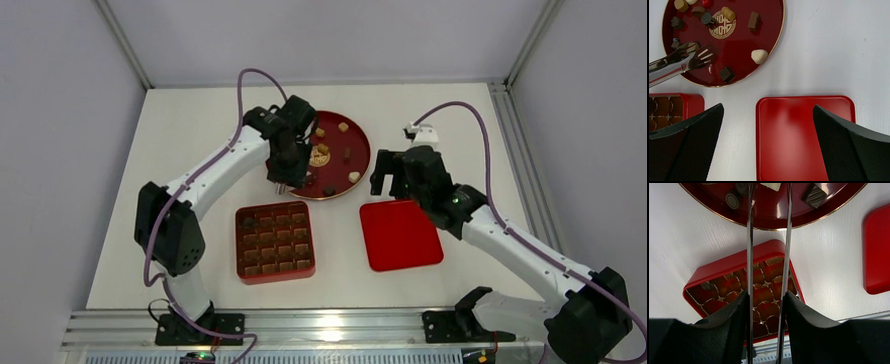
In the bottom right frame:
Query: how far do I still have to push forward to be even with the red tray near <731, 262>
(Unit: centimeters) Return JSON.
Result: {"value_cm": 8}
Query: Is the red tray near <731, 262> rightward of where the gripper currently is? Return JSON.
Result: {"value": false}
